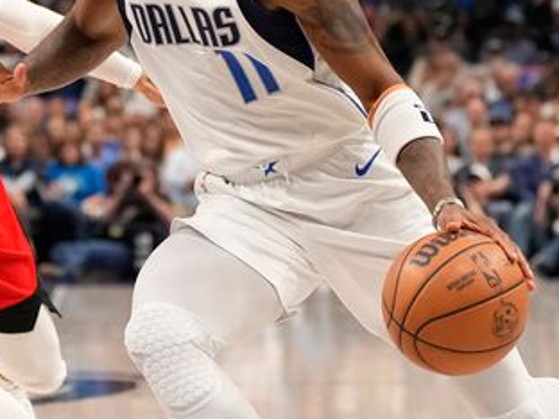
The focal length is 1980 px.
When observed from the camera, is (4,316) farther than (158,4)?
Yes

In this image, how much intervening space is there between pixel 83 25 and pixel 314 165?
76cm

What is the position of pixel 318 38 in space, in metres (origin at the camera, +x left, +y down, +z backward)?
(-0.09, -0.39, -4.50)

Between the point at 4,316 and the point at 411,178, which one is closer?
the point at 411,178

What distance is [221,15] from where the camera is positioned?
4602 millimetres

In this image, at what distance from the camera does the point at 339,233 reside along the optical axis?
4.75 m

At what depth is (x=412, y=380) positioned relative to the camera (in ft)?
30.5

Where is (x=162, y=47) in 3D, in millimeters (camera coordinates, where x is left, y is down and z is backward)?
(282, -390, -4748)

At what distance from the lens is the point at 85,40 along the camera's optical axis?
5.14 meters

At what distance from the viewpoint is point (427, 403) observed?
334 inches

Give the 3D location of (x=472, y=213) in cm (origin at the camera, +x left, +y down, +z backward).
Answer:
(-41, 1, -427)

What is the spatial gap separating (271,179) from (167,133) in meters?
11.6

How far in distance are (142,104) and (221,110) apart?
544 inches

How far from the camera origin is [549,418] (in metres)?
4.81

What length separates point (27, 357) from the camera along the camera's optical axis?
572cm

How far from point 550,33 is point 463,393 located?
55.8ft

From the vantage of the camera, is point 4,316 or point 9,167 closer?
point 4,316

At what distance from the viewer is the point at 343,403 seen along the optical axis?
27.9ft

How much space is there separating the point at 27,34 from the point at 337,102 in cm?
155

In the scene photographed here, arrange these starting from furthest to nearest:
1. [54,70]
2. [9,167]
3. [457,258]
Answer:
[9,167] > [54,70] > [457,258]

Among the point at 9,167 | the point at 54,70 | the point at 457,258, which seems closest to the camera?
the point at 457,258

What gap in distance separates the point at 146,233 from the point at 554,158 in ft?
10.9

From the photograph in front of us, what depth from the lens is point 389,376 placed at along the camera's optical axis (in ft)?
31.1
